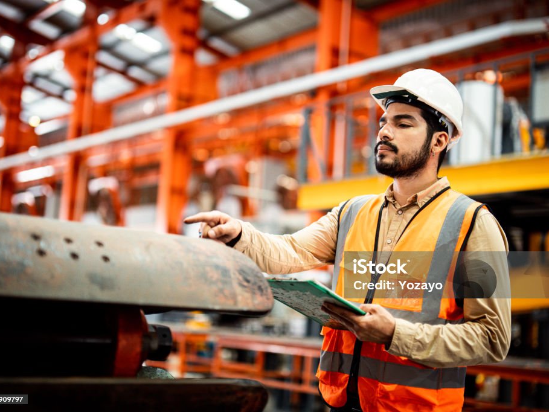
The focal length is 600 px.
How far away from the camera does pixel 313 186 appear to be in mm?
9421

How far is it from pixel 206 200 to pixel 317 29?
5.90 m

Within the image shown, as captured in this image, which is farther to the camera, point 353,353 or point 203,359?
point 203,359

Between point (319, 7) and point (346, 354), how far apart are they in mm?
13372

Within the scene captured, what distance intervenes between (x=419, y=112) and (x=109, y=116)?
82.1 feet

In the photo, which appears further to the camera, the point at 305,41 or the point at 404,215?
the point at 305,41

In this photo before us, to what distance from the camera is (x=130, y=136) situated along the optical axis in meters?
16.3

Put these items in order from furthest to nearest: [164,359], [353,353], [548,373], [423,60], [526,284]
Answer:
1. [423,60]
2. [526,284]
3. [548,373]
4. [353,353]
5. [164,359]

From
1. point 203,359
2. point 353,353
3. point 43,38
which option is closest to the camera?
point 353,353

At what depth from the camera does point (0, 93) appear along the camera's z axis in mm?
22788

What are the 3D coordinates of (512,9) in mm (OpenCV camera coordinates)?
(5406, -4452, 13621)

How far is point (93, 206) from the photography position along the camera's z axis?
25685 millimetres

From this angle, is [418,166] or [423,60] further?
[423,60]

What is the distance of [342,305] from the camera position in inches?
70.0

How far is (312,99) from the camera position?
12505 mm

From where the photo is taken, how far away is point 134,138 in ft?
64.1

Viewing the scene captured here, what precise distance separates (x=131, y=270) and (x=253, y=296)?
1.03 ft

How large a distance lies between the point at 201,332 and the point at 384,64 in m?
5.78

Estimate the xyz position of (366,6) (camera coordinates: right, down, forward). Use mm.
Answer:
(2276, -4948, 14920)

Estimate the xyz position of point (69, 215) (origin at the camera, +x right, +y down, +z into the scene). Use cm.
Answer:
(-658, 32, 1948)

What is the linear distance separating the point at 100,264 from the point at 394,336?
970mm

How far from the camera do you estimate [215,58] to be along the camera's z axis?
20.6m

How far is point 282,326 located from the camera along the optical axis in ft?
38.6
